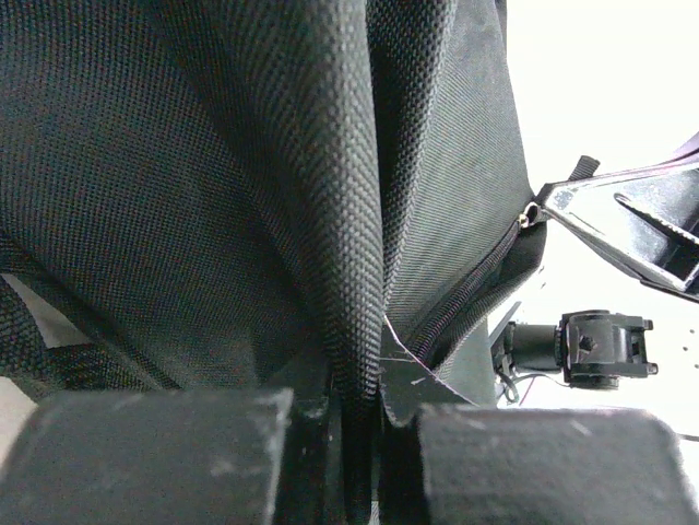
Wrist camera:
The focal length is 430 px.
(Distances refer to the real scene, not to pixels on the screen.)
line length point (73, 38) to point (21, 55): 0.011 m
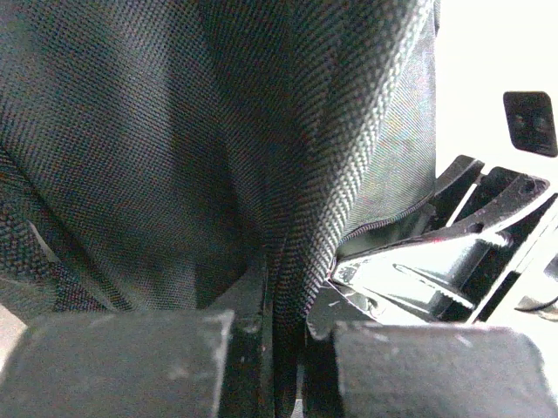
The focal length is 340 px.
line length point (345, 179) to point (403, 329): 0.046 m
